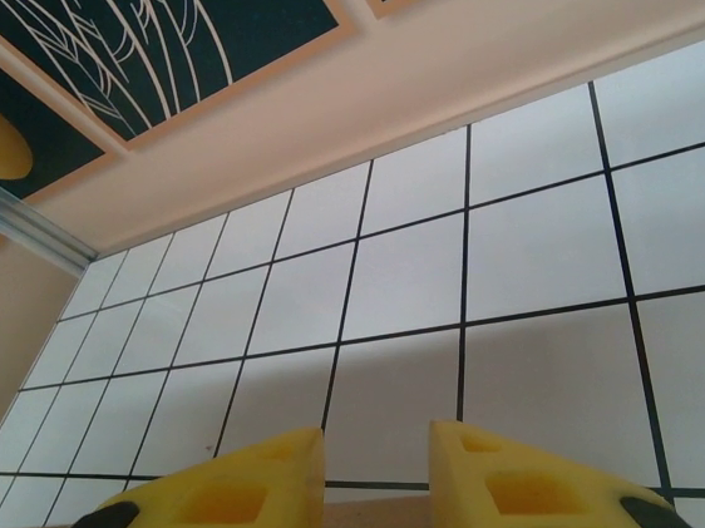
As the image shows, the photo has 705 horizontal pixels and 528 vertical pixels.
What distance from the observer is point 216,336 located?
46.4cm

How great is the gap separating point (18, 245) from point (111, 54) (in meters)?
0.40

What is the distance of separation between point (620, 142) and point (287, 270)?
288 mm

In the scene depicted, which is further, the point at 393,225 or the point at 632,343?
the point at 393,225

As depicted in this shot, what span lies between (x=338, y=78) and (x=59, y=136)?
14.22 inches

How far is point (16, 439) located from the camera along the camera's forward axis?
0.57m

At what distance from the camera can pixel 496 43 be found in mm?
409

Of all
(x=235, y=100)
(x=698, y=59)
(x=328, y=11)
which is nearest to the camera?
(x=698, y=59)

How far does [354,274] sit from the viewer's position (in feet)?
1.34

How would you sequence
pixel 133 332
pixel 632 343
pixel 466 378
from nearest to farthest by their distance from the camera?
pixel 632 343, pixel 466 378, pixel 133 332

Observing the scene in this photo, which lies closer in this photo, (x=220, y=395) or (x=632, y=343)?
(x=632, y=343)

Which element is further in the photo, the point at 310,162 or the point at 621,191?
the point at 310,162

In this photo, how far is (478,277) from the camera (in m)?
0.34

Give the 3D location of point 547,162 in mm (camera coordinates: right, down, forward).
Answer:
(142, -74, 358)

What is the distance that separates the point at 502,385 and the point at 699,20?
30.6 cm

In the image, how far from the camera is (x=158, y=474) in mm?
403

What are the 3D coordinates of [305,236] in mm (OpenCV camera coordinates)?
(-45, -26, 474)

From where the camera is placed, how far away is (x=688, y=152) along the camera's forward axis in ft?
0.98

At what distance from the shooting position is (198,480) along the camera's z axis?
70mm

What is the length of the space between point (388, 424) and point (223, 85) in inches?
14.39

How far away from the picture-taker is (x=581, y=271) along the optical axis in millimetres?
294

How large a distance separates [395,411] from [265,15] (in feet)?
1.13

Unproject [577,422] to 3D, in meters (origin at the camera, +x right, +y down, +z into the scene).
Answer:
(0.116, 0.081, 0.250)
